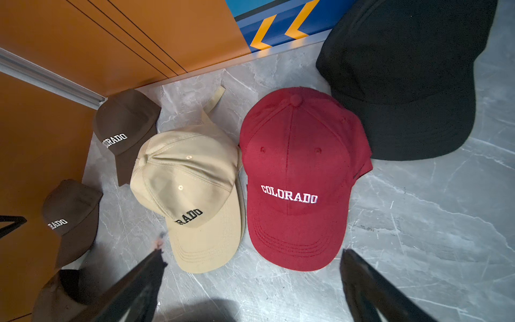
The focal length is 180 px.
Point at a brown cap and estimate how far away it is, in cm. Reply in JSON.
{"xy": [70, 206], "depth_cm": 48.3}
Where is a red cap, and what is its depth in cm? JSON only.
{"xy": [304, 143], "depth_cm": 21.7}
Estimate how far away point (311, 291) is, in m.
0.282
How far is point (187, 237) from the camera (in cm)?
35.3
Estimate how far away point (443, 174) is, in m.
0.251
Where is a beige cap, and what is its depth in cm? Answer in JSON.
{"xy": [185, 172], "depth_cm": 29.3}
